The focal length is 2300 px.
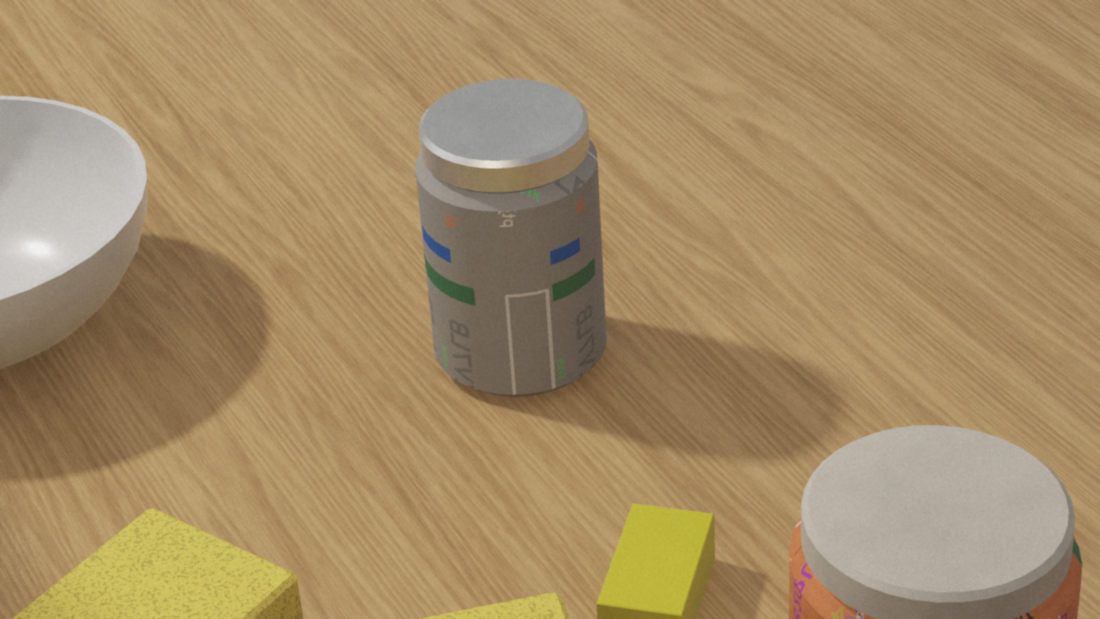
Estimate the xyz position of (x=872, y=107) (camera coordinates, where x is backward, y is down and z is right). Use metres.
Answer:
(-1.129, -0.099, 0.159)

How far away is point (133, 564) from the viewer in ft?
2.706

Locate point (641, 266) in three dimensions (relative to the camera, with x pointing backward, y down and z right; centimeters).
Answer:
(-102.7, -1.9, 4.1)

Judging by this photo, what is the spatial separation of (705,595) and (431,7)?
48.9 cm

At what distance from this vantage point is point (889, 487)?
2.233 ft

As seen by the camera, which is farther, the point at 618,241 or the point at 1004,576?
the point at 618,241

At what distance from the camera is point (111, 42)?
122.8cm

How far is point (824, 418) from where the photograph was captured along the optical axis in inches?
36.67

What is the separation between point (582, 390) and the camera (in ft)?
3.135

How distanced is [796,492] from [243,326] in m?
0.264

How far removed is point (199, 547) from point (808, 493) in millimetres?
255

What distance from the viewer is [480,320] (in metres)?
0.927

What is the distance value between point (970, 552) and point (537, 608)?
0.653 feet

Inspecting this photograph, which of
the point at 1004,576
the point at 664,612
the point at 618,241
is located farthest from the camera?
the point at 618,241

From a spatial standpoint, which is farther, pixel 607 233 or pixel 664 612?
pixel 607 233

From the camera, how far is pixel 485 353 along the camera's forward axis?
936 mm

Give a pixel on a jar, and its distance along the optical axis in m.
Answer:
(511, 236), 0.901 m

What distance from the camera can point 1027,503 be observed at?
0.672 metres
